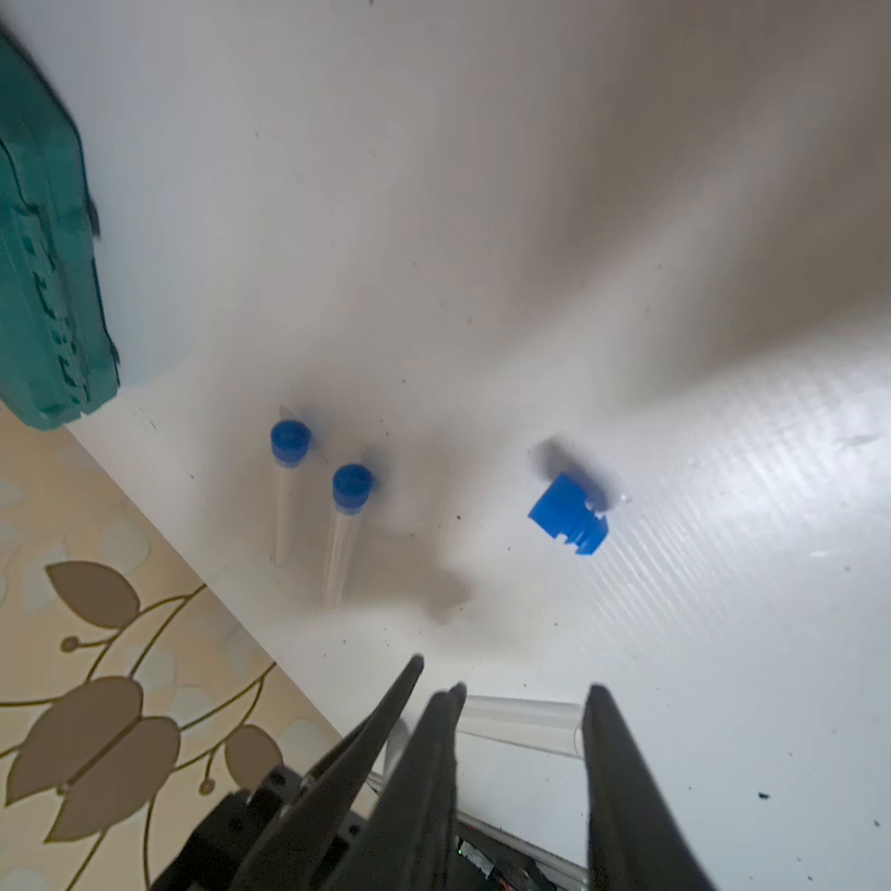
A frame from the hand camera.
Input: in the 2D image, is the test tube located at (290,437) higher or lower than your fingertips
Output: Higher
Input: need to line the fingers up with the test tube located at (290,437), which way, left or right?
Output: left
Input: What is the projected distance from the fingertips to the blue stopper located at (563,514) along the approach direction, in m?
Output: 0.051
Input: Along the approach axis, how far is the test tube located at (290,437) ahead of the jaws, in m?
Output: 0.134
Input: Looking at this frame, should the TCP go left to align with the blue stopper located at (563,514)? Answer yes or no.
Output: No
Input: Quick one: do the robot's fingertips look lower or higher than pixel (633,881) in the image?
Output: Higher
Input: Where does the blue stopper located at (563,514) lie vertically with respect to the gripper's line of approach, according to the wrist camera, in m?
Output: up 0.009
